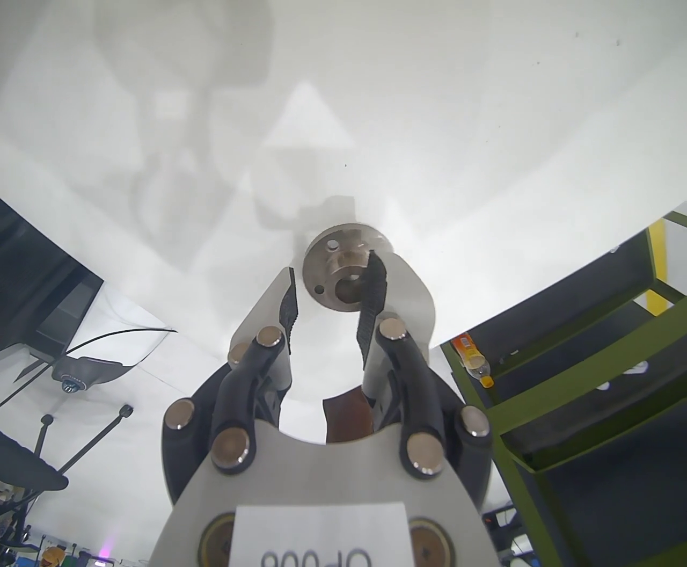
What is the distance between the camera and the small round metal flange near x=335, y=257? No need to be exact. 5 inches
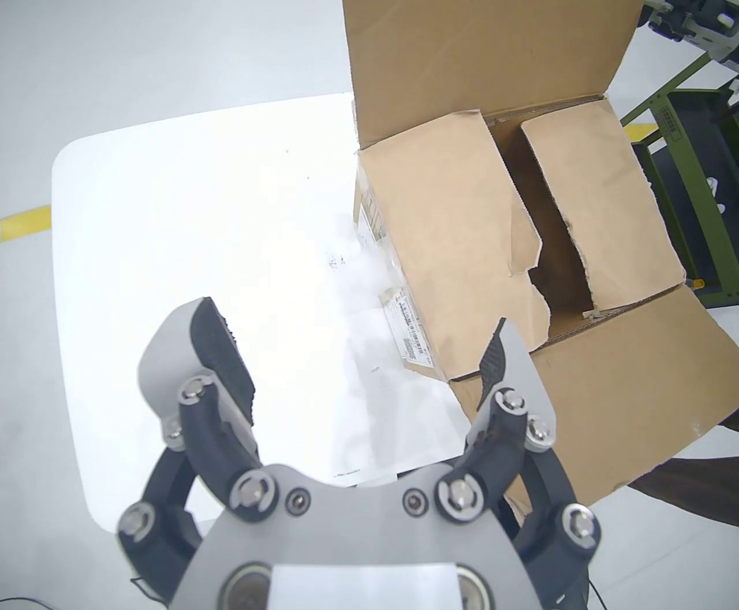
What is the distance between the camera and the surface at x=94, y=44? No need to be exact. 41 inches
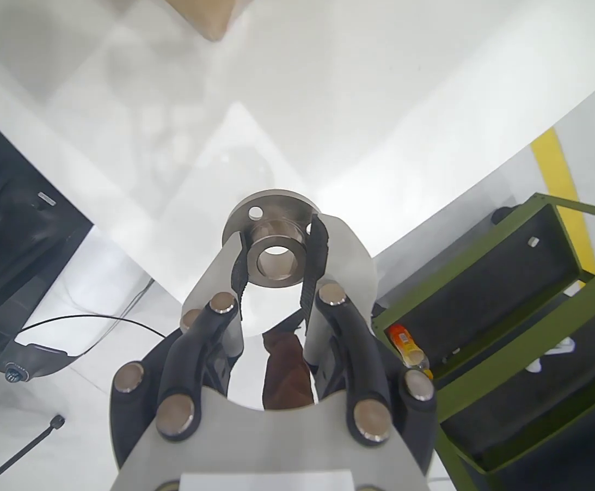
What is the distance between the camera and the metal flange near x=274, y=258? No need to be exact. 5 inches
